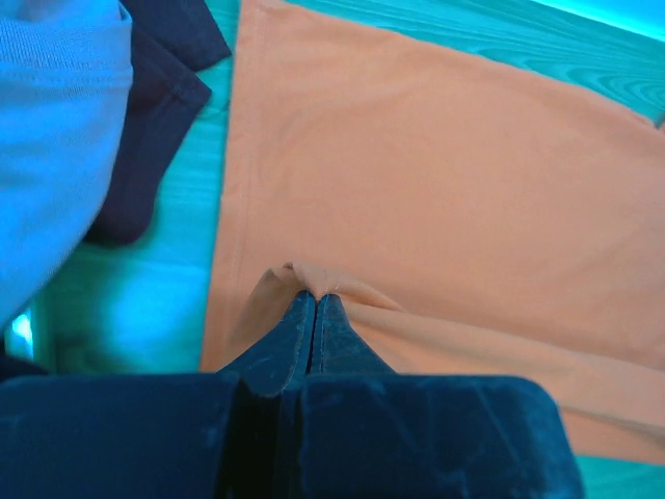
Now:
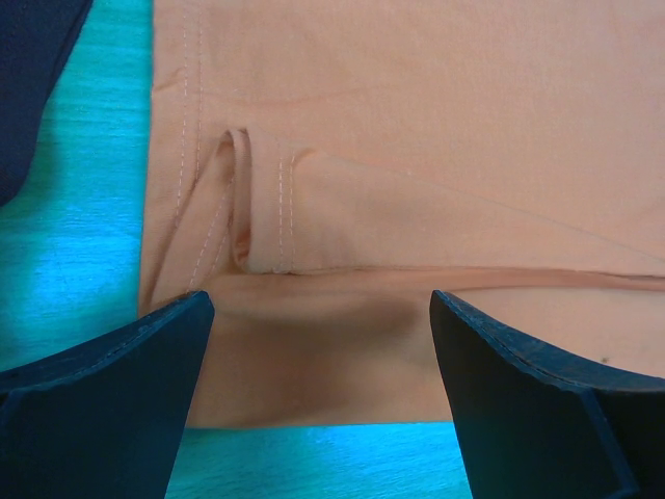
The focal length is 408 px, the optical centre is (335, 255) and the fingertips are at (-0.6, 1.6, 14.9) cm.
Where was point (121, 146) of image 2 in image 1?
[197, 211]
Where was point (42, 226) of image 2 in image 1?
[148, 257]
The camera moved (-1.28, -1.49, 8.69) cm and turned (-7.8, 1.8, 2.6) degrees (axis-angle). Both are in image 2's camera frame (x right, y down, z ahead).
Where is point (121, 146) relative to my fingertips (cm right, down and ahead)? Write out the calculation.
In image 1: (197, 211)
Lens distortion: small
With the camera's turn undone = (197, 211) rotated by (7.8, -1.8, -2.6) degrees = (176, 160)
Shift in x = 176 - 121 = 55 px
Pixels from centre = 176 - 335 = -159 px
Depth = (focal length · move right - pixels from centre · move ahead) / shift = (408 · (-1.28) - (-159) · 8.69) / 55 = (-522.24 - (-1381.71)) / 55 = 859.47 / 55 = 15.6 cm
Right of the camera = (x - centre x) · depth / focal length = (121 - 335) · 15.6 / 408 = -8.2 cm
Down from the camera = (y - centre y) · depth / focal length = (146 - 255) · 15.6 / 408 = -4.2 cm
Offset = (right, down, depth) - fingertips = (-8.2, -4.2, 15.6) - (-0.6, 1.6, 14.9) = (-7.6, -5.8, 0.7) cm
Between the fingers? no
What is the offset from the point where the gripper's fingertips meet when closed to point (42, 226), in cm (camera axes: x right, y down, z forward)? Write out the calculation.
In image 1: (148, 257)
Lens distortion: small
With the camera's turn undone = (148, 257) rotated by (7.8, -1.8, -2.6) degrees = (130, 210)
Shift in x = 130 - 42 = 88 px
Pixels from centre = 130 - 335 = -205 px
Depth = (focal length · move right - pixels from centre · move ahead) / shift = (408 · (-1.28) - (-205) · 8.69) / 88 = (-522.24 - (-1781.45)) / 88 = 1259.21 / 88 = 14.3 cm
Right of the camera = (x - centre x) · depth / focal length = (42 - 335) · 14.3 / 408 = -10.3 cm
Down from the camera = (y - centre y) · depth / focal length = (226 - 255) · 14.3 / 408 = -1.0 cm
Offset = (right, down, depth) - fingertips = (-10.3, -1.0, 14.3) - (-0.6, 1.6, 14.9) = (-9.7, -2.6, -0.6) cm
Between the fingers? no
